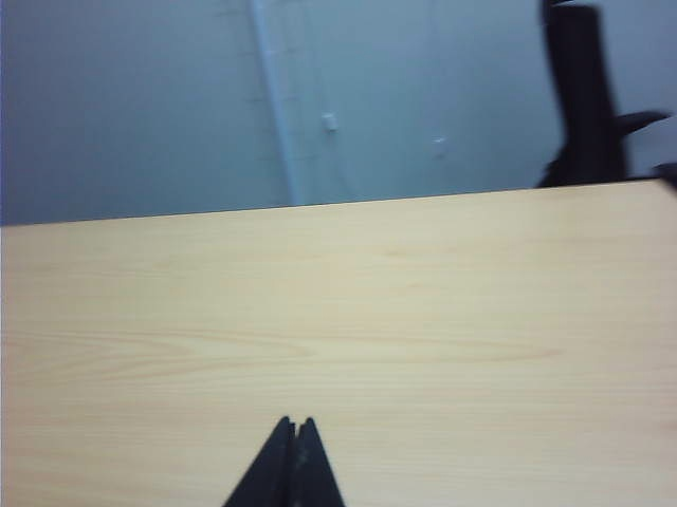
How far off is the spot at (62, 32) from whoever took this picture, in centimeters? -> 189.0
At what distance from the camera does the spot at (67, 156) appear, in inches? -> 83.1
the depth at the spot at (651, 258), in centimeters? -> 47.7
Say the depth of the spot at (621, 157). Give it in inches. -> 52.4
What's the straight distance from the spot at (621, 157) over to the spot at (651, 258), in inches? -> 39.6
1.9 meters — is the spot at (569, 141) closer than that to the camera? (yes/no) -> yes
